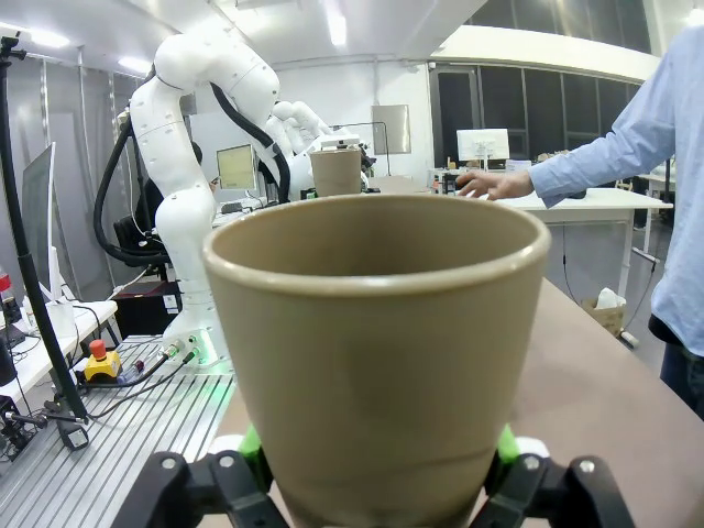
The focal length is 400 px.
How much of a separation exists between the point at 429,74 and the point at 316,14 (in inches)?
93.70

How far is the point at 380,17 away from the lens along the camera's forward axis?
367.5 centimetres

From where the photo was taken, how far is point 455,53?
16.768 ft

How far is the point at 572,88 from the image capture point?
5.396m

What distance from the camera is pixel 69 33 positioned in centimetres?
237.6

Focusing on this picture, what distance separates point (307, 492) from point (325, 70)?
232.71 inches

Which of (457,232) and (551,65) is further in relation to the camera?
(551,65)

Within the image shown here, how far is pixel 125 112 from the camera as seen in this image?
2046mm

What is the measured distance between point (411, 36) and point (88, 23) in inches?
147.19

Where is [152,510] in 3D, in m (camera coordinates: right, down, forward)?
(-0.044, 0.052, 0.069)

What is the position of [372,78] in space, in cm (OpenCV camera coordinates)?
(28.3, -289.8, 524.2)

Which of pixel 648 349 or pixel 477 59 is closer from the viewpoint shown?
pixel 648 349

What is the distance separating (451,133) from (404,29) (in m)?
1.990

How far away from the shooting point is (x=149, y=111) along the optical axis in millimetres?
678

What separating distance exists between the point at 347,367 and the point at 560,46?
6.991m

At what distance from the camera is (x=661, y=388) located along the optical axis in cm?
40.2

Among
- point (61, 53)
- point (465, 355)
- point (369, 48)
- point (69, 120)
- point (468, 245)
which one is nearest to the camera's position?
point (465, 355)

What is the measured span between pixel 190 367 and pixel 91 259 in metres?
3.501

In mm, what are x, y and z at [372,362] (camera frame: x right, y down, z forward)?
(3, 14, 63)

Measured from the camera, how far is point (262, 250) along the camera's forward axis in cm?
10.3

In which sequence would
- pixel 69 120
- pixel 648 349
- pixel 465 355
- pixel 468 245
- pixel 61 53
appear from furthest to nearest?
pixel 69 120, pixel 61 53, pixel 648 349, pixel 468 245, pixel 465 355

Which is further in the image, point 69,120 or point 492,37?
point 492,37

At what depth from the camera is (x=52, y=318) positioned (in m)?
0.781
